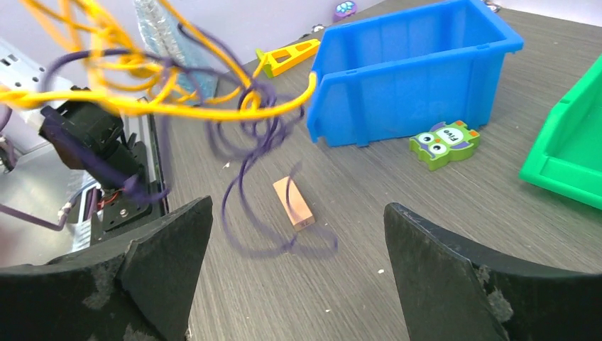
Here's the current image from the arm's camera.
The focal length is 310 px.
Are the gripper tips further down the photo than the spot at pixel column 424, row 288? No.
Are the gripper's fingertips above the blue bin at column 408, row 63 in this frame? No.
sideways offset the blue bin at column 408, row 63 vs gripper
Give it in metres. I'd say 0.116 m to the right.
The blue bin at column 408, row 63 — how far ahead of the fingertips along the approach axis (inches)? The blue bin at column 408, row 63: 8.5 in.
